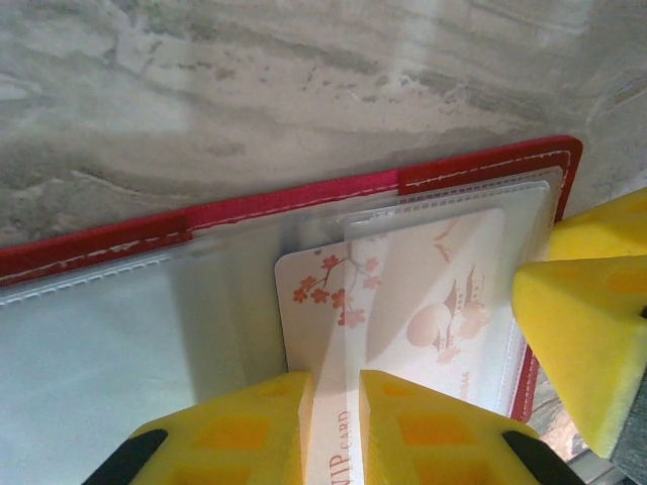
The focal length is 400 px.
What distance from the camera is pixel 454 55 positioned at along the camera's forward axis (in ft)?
0.266

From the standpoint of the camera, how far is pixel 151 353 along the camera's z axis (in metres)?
0.073

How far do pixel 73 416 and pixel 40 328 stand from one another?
0.019 metres

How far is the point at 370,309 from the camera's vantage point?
0.091m

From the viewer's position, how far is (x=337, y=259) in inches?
3.25

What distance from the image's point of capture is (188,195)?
7.0 centimetres

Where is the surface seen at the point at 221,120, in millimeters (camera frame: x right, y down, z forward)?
(-18, -21, 67)

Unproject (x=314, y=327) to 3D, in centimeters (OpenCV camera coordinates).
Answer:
(-0.3, 1.8, 8.7)

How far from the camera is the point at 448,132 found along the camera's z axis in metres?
0.088

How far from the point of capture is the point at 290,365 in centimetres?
8.8

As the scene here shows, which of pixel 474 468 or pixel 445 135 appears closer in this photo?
pixel 474 468

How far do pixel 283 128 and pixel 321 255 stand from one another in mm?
26

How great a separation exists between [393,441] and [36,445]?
6.4cm

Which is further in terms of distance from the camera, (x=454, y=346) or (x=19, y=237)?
(x=454, y=346)

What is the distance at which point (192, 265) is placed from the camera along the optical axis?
0.071 metres

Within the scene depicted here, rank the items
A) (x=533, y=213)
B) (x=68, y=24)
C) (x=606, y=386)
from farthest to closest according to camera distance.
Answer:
(x=533, y=213) → (x=606, y=386) → (x=68, y=24)

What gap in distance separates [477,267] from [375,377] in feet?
0.132

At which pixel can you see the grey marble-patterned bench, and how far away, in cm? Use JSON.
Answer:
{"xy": [303, 81], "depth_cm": 7.0}
